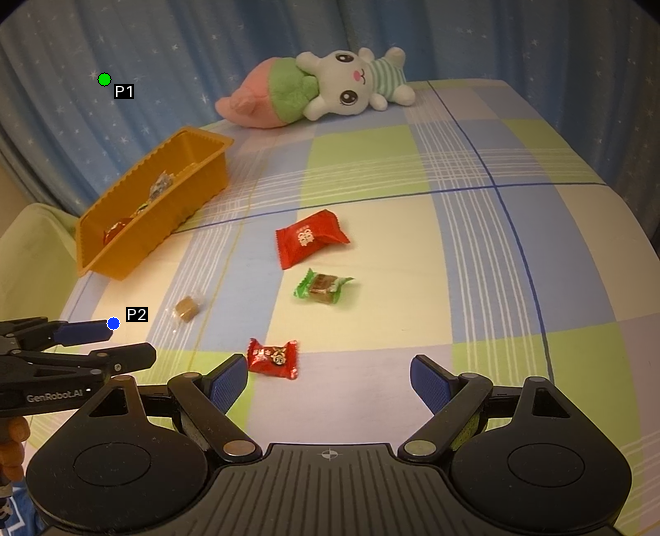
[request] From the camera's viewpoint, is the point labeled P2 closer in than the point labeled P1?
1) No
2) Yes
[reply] 2) Yes
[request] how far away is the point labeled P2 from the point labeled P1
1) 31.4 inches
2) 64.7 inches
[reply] 1) 31.4 inches
